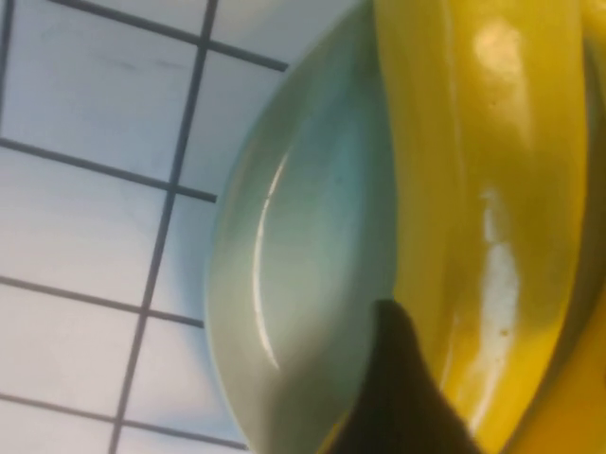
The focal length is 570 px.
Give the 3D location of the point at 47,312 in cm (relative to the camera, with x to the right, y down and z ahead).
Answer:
(-8.2, 2.4, 18.8)

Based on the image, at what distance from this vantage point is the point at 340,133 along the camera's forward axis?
0.166 m

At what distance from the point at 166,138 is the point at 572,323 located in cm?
13.9

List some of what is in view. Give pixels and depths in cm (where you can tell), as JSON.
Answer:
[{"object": "banana", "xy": [473, 171]}, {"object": "plate", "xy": [303, 274], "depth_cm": 18.0}]

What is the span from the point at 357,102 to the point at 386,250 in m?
0.046

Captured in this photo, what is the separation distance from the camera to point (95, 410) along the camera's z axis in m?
0.197

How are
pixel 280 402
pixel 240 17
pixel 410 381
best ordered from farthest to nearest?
pixel 280 402
pixel 240 17
pixel 410 381

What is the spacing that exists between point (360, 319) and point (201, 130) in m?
0.077

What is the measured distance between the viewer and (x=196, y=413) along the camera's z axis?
19.9cm

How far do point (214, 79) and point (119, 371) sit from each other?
101mm

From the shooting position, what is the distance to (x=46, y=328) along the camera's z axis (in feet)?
0.621

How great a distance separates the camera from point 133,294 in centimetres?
18.6

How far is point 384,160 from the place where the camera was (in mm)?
170

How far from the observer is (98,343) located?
0.626 ft

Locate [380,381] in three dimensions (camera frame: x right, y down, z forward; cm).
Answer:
(1.1, 2.1, 8.4)

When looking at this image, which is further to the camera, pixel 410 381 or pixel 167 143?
pixel 167 143

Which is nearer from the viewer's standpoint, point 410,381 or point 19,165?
point 410,381

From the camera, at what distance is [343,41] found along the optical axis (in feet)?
0.523
